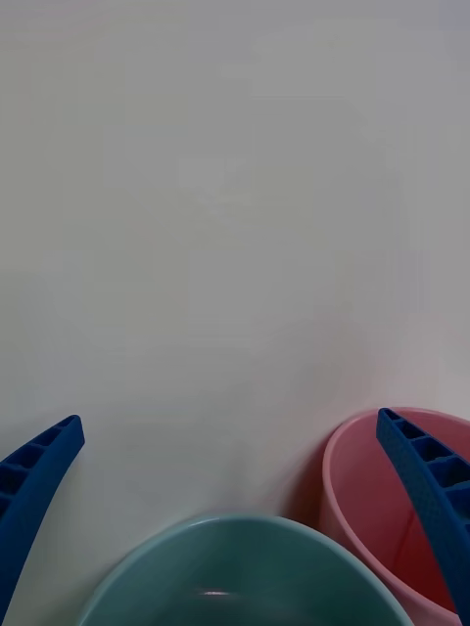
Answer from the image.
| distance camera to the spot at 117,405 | 166 millimetres |
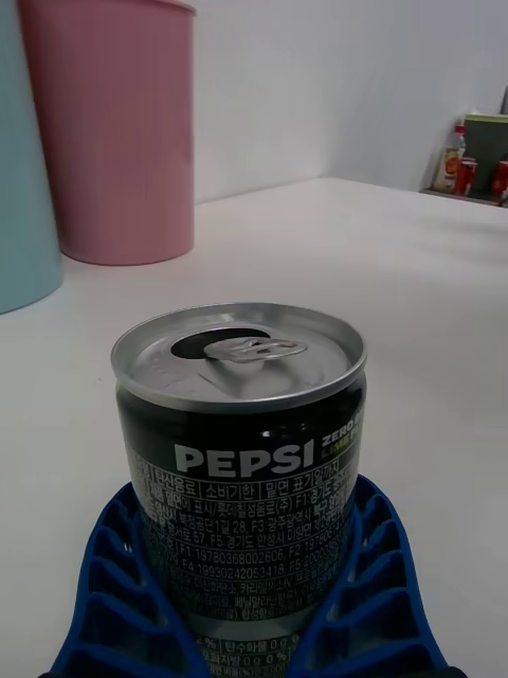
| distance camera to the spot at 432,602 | 157 millimetres |
